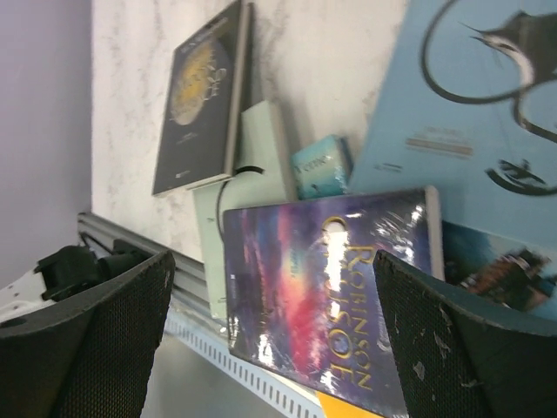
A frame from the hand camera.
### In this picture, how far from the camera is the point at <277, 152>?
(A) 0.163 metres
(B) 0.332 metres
(B) 0.332 metres

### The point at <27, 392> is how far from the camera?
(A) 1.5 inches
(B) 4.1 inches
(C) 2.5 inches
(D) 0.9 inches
(C) 2.5 inches

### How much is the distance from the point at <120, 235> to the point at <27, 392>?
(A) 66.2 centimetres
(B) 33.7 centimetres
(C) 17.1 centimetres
(A) 66.2 centimetres

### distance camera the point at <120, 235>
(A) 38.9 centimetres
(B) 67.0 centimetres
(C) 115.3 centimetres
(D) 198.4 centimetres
(B) 67.0 centimetres

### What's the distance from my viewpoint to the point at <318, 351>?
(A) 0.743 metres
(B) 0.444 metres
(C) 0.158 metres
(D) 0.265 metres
(D) 0.265 metres

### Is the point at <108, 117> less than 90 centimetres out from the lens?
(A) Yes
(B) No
(A) Yes

